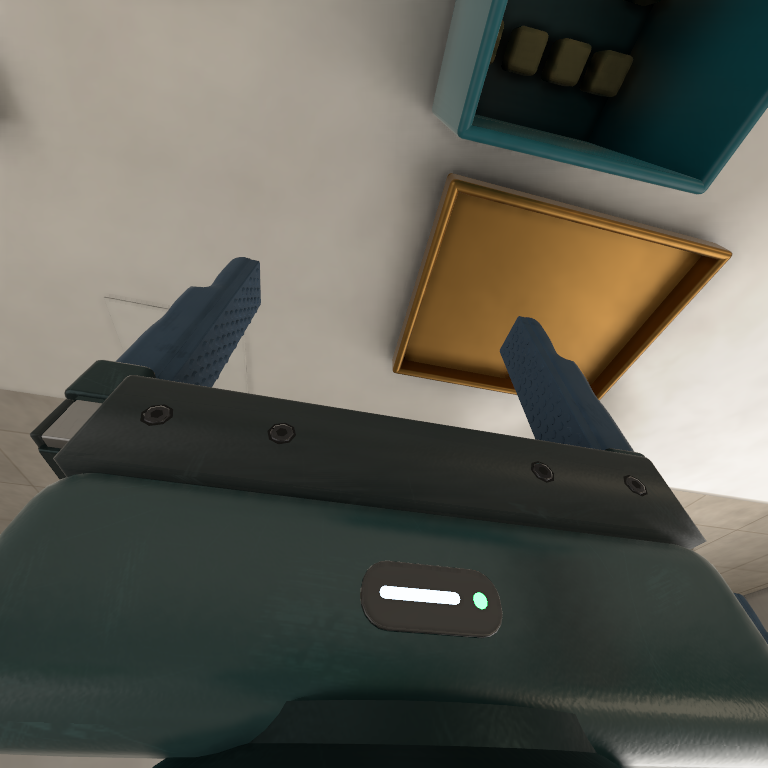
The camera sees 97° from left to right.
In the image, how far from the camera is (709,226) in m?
0.210

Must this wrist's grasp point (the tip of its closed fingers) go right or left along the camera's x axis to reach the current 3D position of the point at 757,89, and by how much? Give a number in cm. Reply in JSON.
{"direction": "right", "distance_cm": 10.7}

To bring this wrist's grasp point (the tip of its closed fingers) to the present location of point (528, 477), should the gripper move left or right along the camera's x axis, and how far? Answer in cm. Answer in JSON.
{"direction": "right", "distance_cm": 2.5}

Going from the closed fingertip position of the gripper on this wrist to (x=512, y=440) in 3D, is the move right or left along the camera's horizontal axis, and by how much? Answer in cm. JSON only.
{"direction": "right", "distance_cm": 2.4}

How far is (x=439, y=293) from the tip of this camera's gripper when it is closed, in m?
0.102

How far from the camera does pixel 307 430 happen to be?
0.202ft

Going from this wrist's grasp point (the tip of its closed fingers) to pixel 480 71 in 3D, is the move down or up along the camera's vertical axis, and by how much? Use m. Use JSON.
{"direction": "up", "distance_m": 0.055}

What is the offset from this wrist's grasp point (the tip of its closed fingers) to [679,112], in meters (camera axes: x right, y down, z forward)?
(0.106, -0.068, -0.024)

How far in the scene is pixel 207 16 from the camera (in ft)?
0.505

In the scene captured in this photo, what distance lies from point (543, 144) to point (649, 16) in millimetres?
115

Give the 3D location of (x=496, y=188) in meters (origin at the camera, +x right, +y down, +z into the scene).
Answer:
(0.062, -0.108, 0.187)

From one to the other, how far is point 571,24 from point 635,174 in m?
0.100

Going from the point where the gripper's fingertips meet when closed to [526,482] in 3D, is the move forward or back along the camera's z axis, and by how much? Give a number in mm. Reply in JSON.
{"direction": "back", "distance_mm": 85}

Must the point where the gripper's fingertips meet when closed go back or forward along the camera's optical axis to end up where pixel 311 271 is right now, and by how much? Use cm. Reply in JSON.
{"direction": "forward", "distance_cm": 8.5}

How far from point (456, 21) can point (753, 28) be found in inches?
3.86

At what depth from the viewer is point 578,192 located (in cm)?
19.9

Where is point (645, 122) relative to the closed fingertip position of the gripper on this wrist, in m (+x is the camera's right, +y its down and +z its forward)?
(0.106, -0.076, -0.008)

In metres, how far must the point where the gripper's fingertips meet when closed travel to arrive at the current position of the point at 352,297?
0.105

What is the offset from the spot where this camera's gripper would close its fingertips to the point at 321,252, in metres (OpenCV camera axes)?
(-0.044, -0.055, 0.076)

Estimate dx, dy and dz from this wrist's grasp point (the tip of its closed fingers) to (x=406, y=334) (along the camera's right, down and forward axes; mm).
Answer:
(13, -3, 97)
